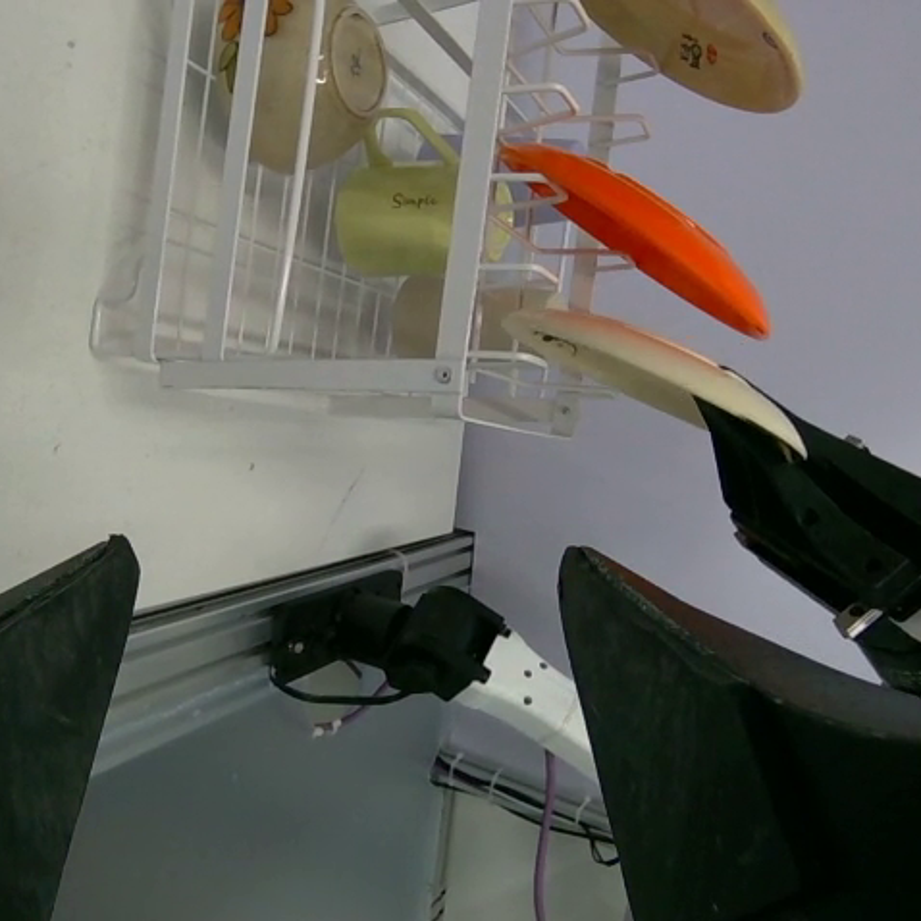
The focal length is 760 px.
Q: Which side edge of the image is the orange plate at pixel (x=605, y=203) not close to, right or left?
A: left
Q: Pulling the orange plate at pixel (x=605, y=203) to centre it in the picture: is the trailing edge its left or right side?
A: right
